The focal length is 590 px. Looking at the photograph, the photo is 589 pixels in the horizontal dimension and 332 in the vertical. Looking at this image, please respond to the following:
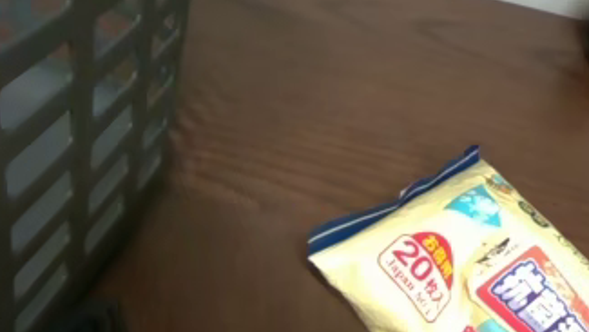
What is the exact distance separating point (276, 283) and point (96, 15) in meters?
0.164

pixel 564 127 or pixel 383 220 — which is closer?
pixel 383 220

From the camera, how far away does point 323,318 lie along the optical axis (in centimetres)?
28.6

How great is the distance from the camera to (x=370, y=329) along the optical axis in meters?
0.277

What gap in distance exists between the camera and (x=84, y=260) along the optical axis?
10.24 inches

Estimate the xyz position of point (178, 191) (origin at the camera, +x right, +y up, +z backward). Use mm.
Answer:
(-60, -13, -336)

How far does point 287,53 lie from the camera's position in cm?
44.8

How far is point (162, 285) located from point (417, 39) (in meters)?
0.307

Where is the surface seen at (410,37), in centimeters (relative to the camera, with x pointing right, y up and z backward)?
(10.0, 11.1, -49.5)

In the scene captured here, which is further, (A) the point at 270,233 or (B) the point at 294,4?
(B) the point at 294,4

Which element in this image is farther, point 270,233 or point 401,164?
point 401,164

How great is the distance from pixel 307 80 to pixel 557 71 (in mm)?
233

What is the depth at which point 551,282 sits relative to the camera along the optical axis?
10.52 inches

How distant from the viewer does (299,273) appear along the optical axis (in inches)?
11.97

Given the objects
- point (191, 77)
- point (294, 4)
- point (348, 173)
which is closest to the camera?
point (348, 173)

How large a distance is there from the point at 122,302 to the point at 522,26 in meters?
0.440

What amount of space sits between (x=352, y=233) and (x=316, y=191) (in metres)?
0.073

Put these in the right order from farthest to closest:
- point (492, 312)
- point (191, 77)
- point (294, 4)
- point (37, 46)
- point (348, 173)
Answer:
1. point (294, 4)
2. point (191, 77)
3. point (348, 173)
4. point (492, 312)
5. point (37, 46)

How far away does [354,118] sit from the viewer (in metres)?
0.400

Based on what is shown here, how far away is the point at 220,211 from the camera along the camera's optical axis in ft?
1.076

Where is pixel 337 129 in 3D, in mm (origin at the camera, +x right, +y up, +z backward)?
(29, 24, -390)

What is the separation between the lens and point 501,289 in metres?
0.264

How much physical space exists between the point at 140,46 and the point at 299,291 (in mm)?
140
